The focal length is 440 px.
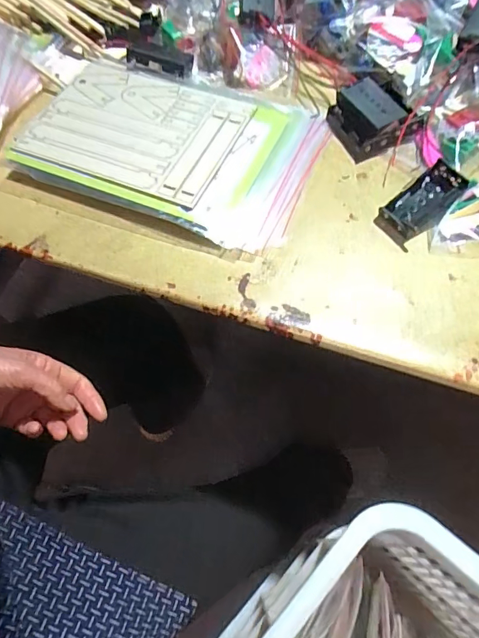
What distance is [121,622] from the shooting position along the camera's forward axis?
39.2 centimetres

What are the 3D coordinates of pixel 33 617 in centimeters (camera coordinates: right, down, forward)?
(-18.2, 26.4, 36.6)

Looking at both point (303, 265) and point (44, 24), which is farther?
point (44, 24)

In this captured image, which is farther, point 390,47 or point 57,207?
point 390,47

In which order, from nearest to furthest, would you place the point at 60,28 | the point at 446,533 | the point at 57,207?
the point at 446,533
the point at 57,207
the point at 60,28

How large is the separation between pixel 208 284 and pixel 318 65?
26.3cm

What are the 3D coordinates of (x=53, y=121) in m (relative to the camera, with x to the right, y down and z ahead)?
(-0.168, -0.177, 0.398)

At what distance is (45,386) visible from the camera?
0.380 m

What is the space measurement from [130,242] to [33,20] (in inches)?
11.77

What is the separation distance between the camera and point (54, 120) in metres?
0.399

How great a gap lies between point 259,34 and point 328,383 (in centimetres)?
70.4

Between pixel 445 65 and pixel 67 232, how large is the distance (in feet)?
1.176

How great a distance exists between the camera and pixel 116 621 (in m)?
0.391

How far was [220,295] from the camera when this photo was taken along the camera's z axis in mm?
332

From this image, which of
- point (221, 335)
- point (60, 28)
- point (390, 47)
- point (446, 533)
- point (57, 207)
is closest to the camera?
point (446, 533)

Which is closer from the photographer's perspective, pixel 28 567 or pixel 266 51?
pixel 28 567

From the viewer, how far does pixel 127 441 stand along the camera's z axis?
0.914 metres

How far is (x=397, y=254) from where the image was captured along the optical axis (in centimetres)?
34.9

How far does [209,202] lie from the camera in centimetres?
35.2

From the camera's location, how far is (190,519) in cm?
48.8

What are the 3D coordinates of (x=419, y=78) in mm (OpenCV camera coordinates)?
(158, -212, 406)

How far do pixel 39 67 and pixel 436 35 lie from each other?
37.1cm

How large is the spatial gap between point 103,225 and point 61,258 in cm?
4.5
